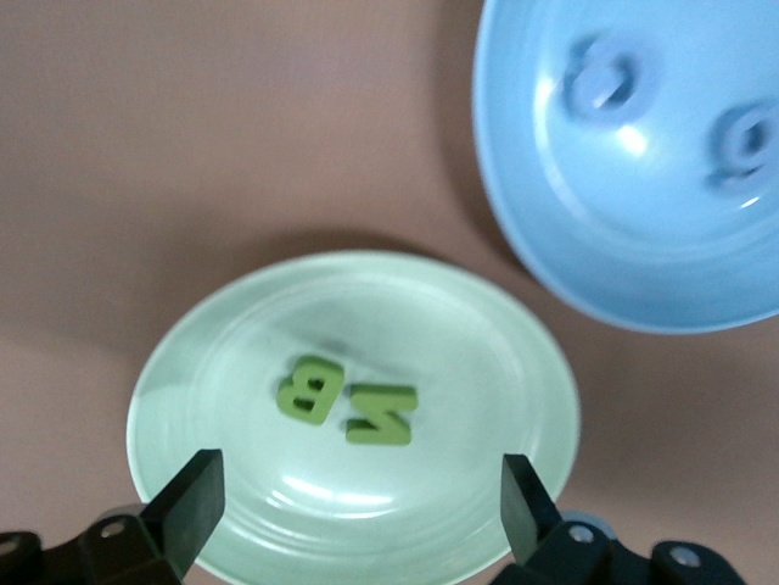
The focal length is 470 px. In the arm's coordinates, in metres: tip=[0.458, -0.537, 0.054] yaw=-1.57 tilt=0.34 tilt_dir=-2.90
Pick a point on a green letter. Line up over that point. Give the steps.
Green letter: at (380, 402)
Where the gripper would land: (360, 401)
Error right in the picture ≈ 0.008 m
Error up in the picture ≈ -0.001 m
Picture right, in the arm's axes = (cos(yaw), sin(yaw)) = (cos(-1.57), sin(-1.57)) = (0.001, -1.000)
Picture up, in the arm's axes = (-sin(yaw), cos(yaw)) = (1.000, 0.001)
Move = error right × picture right + error up × picture up = 0.008 × (0.001, -1.000) + (-0.001) × (1.000, 0.001) = (-0.001, -0.008) m
Target = tip + move = (0.458, -0.537) + (-0.001, -0.008) = (0.457, -0.545) m
Length of the move = √((-0.001)² + (-0.008)²) = 0.008 m
Lined up before moving (within 0.02 m)? 0.008 < 0.02, so yes
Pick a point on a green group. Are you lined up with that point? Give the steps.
Green group: at (307, 395)
Where the gripper would land: (360, 401)
Error right in the picture ≈ -0.023 m
Error up in the picture ≈ 0.005 m
Picture right, in the arm's axes = (cos(yaw), sin(yaw)) = (cos(-1.57), sin(-1.57)) = (0.001, -1.000)
Picture up, in the arm's axes = (-sin(yaw), cos(yaw)) = (1.000, 0.001)
Move = error right × picture right + error up × picture up = -0.023 × (0.001, -1.000) + 0.005 × (1.000, 0.001) = (0.005, 0.023) m
Target = tip + move = (0.458, -0.537) + (0.005, 0.023) = (0.463, -0.514) m
Length of the move = √(0.005² + 0.023²) = 0.024 m
Lined up (within 0.02 m)? 0.024 ≥ 0.02, so no
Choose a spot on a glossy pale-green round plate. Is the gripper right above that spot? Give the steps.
Glossy pale-green round plate: at (325, 508)
Where the gripper would land: (360, 401)
Error right in the picture ≈ -0.021 m
Error up in the picture ≈ -0.070 m
Picture right, in the arm's axes = (cos(yaw), sin(yaw)) = (cos(-1.57), sin(-1.57)) = (0.001, -1.000)
Picture up, in the arm's axes = (-sin(yaw), cos(yaw)) = (1.000, 0.001)
Move = error right × picture right + error up × picture up = -0.021 × (0.001, -1.000) + (-0.070) × (1.000, 0.001) = (-0.070, 0.021) m
Target = tip + move = (0.458, -0.537) + (-0.070, 0.021) = (0.388, -0.516) m
Length of the move = √((-0.070)² + 0.021²) = 0.073 m
Lined up (within 0.02 m)? 0.073 ≥ 0.02, so no
